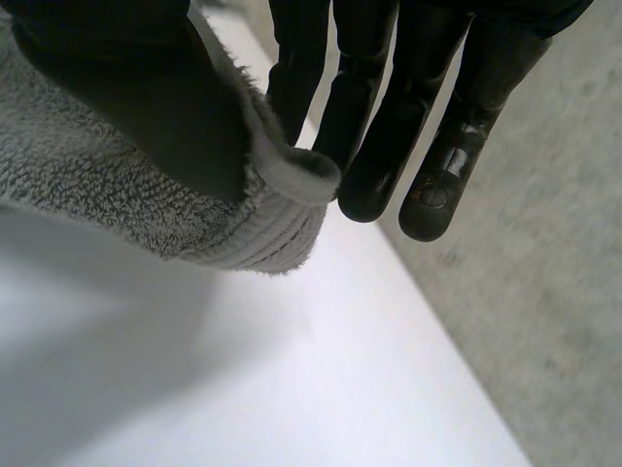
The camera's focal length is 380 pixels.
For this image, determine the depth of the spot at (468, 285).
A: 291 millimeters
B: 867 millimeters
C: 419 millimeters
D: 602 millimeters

D: 602 millimeters

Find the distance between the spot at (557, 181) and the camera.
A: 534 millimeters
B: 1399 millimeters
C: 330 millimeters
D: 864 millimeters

A: 534 millimeters

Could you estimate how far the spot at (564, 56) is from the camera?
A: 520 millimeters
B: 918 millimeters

A: 520 millimeters

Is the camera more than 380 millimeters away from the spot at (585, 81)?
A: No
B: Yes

B: Yes

